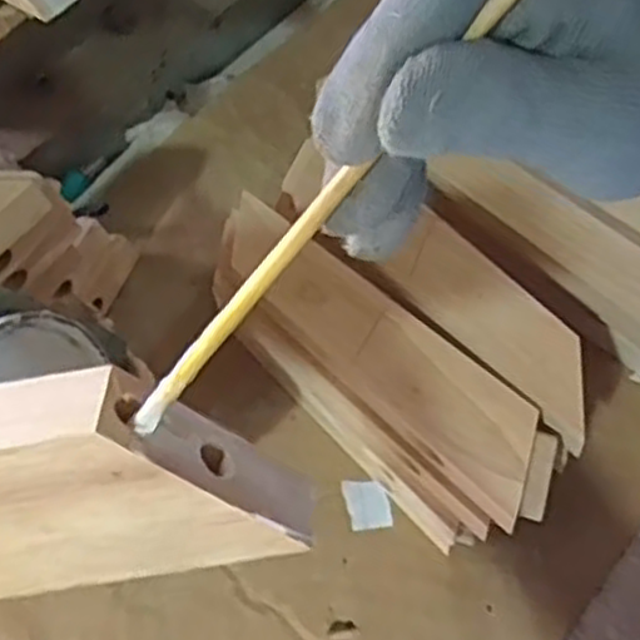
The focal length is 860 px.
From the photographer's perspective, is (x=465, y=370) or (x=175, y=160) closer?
(x=465, y=370)

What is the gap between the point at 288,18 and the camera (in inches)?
36.31

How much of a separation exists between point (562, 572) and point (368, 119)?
502 mm

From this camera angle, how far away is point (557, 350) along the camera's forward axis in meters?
0.555

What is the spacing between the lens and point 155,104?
2.836 feet

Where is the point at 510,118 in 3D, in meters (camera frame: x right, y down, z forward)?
(0.040, -0.042, 0.175)

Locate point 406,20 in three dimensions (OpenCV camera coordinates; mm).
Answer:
(18, -62, 171)

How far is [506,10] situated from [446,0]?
0.047 feet

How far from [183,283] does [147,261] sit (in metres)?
0.038

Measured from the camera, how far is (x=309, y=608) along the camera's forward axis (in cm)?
61.0

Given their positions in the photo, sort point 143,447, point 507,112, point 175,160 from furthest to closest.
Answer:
point 175,160
point 143,447
point 507,112

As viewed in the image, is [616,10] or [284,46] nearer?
[616,10]

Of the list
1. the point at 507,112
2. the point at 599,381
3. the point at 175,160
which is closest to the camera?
the point at 507,112

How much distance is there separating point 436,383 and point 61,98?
46.9 centimetres

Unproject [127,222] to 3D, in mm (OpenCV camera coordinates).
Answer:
(-175, -90, 785)

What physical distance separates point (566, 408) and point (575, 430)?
1.4 cm

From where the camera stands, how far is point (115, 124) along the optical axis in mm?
834

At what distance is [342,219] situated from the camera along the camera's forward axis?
205 mm

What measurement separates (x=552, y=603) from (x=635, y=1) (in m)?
0.493

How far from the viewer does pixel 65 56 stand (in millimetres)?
801

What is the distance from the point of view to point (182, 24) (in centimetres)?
86.7

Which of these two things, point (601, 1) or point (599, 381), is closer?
point (601, 1)

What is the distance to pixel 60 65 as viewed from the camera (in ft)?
2.640
